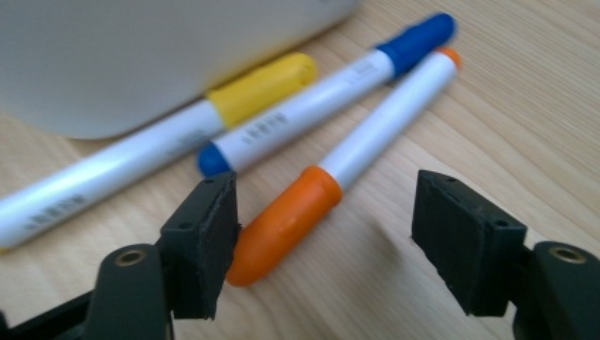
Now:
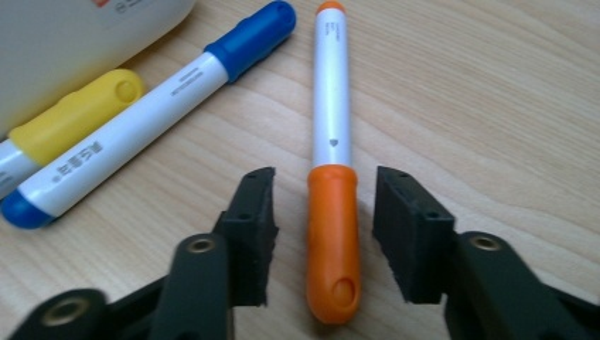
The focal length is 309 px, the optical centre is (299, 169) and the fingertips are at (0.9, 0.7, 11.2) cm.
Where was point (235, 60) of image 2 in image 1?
[403, 64]
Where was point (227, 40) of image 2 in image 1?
[398, 43]
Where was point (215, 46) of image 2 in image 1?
[388, 47]
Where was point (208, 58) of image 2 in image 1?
[381, 58]
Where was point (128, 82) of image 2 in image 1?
[306, 67]
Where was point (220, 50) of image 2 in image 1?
[392, 51]
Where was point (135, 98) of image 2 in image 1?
[310, 82]
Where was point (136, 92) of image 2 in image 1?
[312, 77]
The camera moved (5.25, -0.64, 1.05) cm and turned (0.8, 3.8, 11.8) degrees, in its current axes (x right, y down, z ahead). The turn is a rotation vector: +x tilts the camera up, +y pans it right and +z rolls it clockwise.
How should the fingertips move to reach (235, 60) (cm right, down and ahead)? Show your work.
Match in image 1: (403, 64)
Lens distortion: small
With the camera's turn undone = (403, 64) rotated by (-0.8, -3.8, -11.8) degrees = (358, 54)
Shift in x = 358 - 235 = 123 px
Pixels from centre = 358 - 299 = 59 px
Depth = (focal length × move right - pixels from centre × move ahead) / shift = (309 × 5.25 - 59 × 1.05) / 123 = (1622.25 - 61.95) / 123 = 1560.3 / 123 = 12.7 cm
Right of the camera = (x - centre x) × depth / focal length = (235 - 299) × 12.7 / 309 = -2.6 cm
Down from the camera = (y - centre y) × depth / focal length = (60 - 169) × 12.7 / 309 = -4.5 cm
From the fingertips = (right, down, depth) - fingertips = (-2.6, -4.5, 12.7) - (0.9, 0.7, 11.2) = (-3.5, -5.2, 1.5) cm
Is that point where the fingertips would close? no
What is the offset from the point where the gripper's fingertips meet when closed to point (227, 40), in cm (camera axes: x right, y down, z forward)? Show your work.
Match in image 1: (398, 43)
Lens distortion: small
With the camera's turn undone = (398, 43) rotated by (-0.8, -3.8, -11.8) degrees = (349, 35)
Shift in x = 349 - 227 = 122 px
Pixels from centre = 349 - 299 = 50 px
Depth = (focal length × move right - pixels from centre × move ahead) / shift = (309 × 5.25 - 50 × 1.05) / 122 = (1622.25 - 52.5) / 122 = 1569.75 / 122 = 12.9 cm
Right of the camera = (x - centre x) × depth / focal length = (227 - 299) × 12.9 / 309 = -3.0 cm
Down from the camera = (y - centre y) × depth / focal length = (40 - 169) × 12.9 / 309 = -5.4 cm
From the fingertips = (right, down, depth) - fingertips = (-3.0, -5.4, 12.9) - (0.9, 0.7, 11.2) = (-3.9, -6.1, 1.7) cm
Is that point where the fingertips would close? no
